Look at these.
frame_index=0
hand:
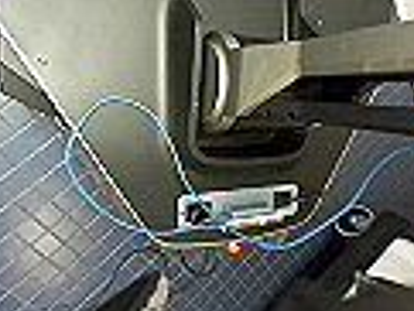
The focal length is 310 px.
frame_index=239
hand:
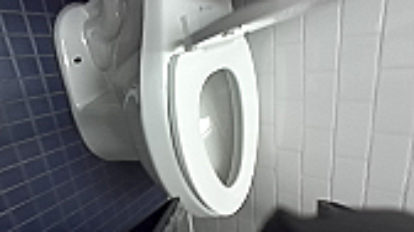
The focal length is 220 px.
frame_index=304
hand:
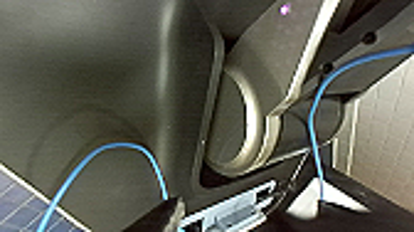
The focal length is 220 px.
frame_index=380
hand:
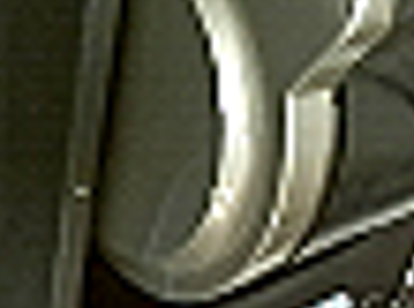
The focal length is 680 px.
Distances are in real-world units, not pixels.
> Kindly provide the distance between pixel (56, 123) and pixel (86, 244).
5.0 cm.
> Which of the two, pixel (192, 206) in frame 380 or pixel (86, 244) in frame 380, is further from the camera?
Pixel (86, 244) in frame 380.
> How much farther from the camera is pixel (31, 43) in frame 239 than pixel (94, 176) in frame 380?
35.8 cm.
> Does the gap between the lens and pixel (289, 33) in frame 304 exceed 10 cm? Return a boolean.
True
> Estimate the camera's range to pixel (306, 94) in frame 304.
18.7 cm.
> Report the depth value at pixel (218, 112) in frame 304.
23.2 cm.
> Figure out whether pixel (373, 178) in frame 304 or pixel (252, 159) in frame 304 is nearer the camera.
Pixel (252, 159) in frame 304.
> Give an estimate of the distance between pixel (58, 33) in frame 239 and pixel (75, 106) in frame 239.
20.5 cm.
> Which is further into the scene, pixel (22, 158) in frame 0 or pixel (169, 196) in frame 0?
Pixel (22, 158) in frame 0.
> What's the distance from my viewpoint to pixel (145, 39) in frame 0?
39.8 cm.
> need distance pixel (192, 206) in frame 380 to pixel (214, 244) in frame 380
1.2 cm.
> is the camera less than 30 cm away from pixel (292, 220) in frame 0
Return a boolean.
False
